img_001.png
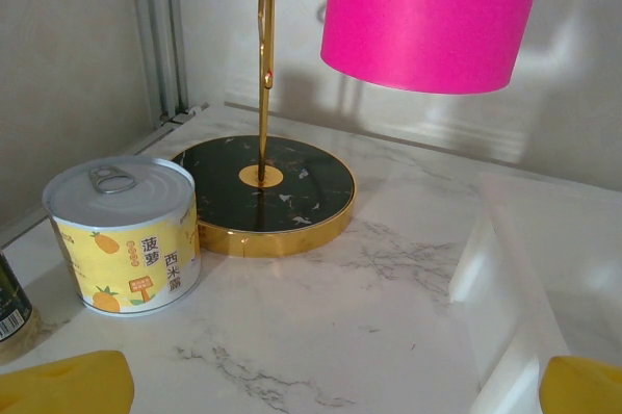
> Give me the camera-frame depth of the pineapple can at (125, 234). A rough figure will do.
around 20 cm
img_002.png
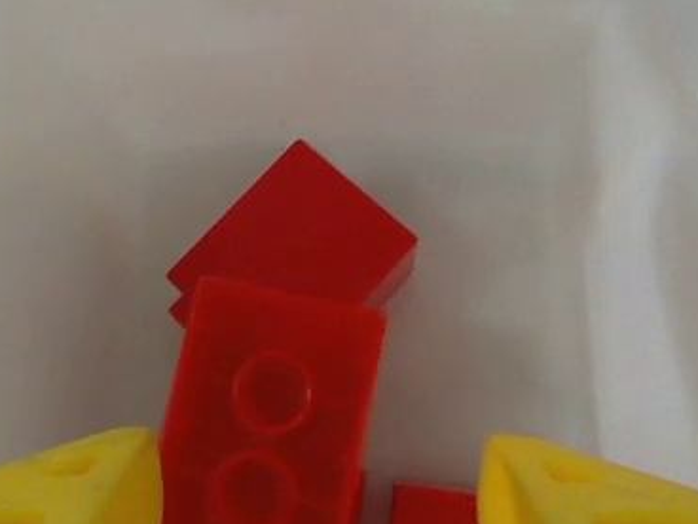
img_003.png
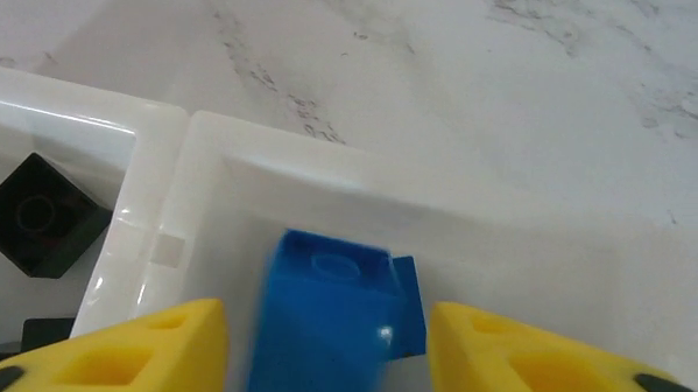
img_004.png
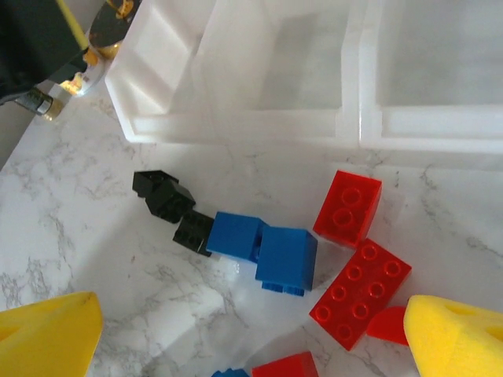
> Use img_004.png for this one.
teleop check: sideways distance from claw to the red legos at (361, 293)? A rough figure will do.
right 7 cm
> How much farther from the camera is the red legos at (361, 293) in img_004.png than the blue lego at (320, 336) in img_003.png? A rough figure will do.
7 cm
